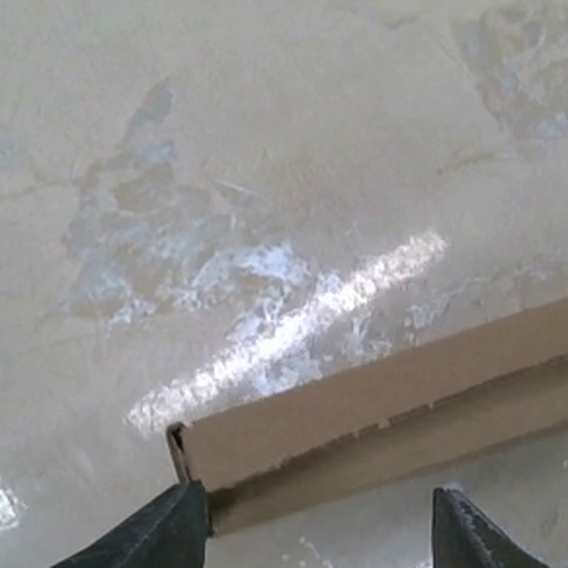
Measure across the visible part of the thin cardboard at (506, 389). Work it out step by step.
True size ≈ 3.4 cm
Edges: (486, 325), (522, 438)
Apparent size = √((522 - 486)² + (438 - 325)²) = 119 px
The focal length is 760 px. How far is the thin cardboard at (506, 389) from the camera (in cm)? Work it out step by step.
Depth = focal length × true size / apparent size = 760 × 3.4 / 119 = 21.7 cm
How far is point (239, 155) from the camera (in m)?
0.352
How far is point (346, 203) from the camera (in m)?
0.358
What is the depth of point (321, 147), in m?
0.360
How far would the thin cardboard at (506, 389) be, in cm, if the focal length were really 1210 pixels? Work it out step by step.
Depth = focal length × true size / apparent size = 1210 × 3.4 / 119 = 34.6 cm
